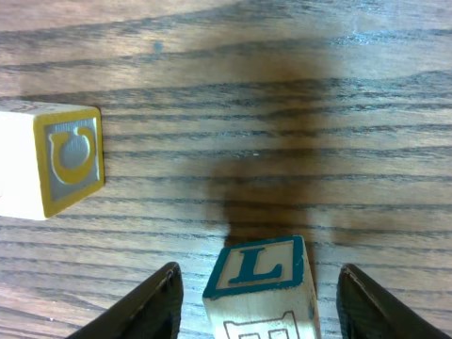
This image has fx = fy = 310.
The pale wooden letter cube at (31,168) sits 7 centimeters from the gripper's fingertips.
